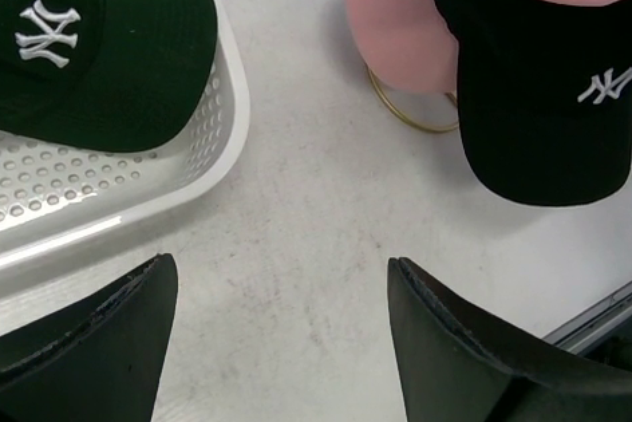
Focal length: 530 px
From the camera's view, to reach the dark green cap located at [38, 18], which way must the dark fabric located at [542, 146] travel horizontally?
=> left
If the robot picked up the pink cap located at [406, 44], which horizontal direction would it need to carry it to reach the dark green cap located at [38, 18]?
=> left
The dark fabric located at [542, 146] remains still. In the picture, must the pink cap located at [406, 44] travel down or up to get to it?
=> down
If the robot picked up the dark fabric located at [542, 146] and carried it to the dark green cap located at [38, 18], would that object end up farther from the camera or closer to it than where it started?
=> closer
